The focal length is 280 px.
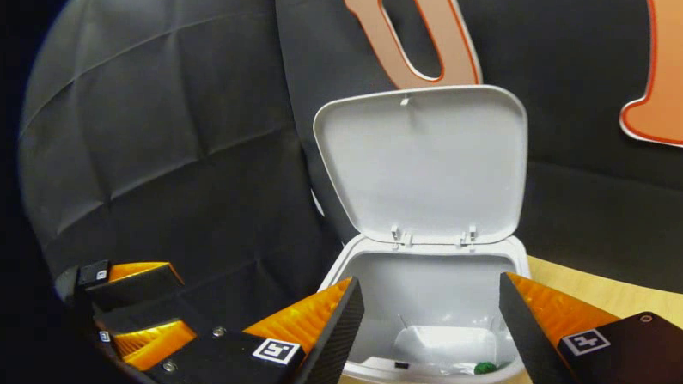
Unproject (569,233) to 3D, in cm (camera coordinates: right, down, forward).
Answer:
(36.3, 9.2, 33.5)

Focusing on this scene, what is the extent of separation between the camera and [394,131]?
0.23 metres

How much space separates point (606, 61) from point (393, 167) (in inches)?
11.00

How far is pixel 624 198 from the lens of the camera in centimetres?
22.1

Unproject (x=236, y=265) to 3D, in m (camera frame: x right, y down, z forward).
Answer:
(-0.352, 0.267, 0.823)

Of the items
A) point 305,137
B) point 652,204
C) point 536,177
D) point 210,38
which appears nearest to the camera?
point 652,204

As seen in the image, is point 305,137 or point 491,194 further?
point 305,137

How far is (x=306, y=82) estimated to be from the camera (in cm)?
67.0

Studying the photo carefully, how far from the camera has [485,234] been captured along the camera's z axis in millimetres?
266

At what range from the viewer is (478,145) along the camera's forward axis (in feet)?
0.69

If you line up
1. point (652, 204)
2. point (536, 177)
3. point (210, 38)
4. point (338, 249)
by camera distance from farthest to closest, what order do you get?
point (338, 249) → point (210, 38) → point (536, 177) → point (652, 204)

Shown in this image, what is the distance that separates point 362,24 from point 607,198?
1.652 ft

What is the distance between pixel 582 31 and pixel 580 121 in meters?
0.13

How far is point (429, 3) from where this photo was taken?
270 mm

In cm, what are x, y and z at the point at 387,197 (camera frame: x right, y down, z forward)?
(4.8, 0.6, 29.0)

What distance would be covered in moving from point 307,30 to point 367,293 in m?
0.62

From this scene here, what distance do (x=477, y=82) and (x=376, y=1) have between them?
224mm

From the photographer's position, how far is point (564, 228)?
34.0 centimetres

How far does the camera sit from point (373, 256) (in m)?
0.34

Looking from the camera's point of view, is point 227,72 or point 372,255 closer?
point 372,255

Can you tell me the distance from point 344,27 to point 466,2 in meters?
0.26

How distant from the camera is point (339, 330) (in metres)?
0.11

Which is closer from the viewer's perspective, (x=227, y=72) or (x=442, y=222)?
(x=442, y=222)
